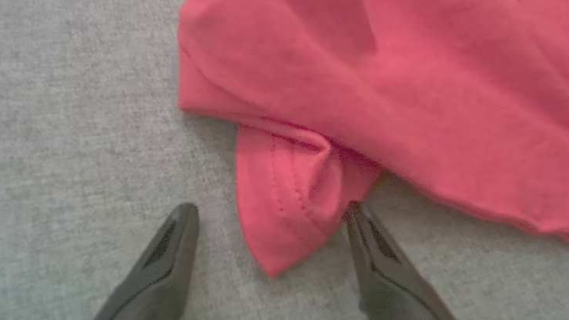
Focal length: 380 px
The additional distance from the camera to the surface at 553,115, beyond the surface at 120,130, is 3.6 centimetres.
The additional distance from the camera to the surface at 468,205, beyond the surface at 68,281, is 3.6 centimetres.
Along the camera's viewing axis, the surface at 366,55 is 13.5 centimetres out.
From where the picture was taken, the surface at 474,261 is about 12.4 centimetres away.
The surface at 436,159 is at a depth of 12.2 centimetres.
